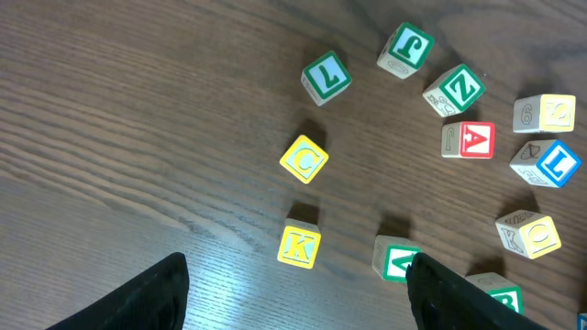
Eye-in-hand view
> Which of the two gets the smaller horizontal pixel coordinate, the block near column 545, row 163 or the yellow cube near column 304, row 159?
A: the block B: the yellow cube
B: the yellow cube
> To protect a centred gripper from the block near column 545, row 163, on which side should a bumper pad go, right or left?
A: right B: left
A: right
